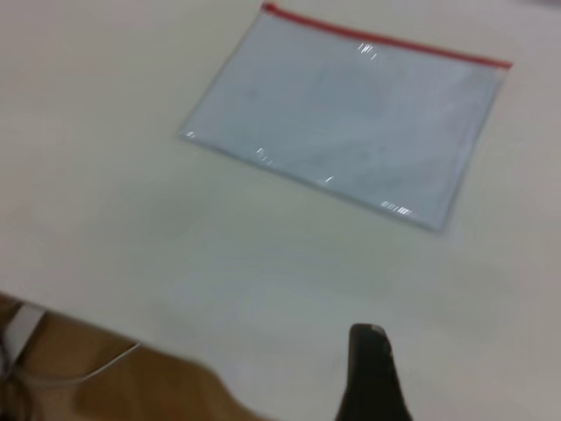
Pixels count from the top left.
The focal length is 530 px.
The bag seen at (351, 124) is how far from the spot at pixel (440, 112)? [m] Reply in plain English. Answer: distance from the spot at pixel (440, 112) to the bag seen at (351, 124) is roughly 0.103 m
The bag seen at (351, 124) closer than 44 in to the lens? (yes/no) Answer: Yes.
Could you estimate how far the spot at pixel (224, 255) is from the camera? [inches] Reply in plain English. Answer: The spot at pixel (224, 255) lies at roughly 21.2 in from the camera.
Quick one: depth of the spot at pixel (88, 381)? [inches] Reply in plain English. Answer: Looking through the camera, the spot at pixel (88, 381) is about 49.5 in away.
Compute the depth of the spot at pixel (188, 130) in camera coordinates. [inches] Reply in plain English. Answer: The distance from the camera to the spot at pixel (188, 130) is 24.4 in.
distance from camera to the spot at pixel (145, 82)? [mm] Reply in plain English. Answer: The spot at pixel (145, 82) appears at a camera distance of 658 mm.
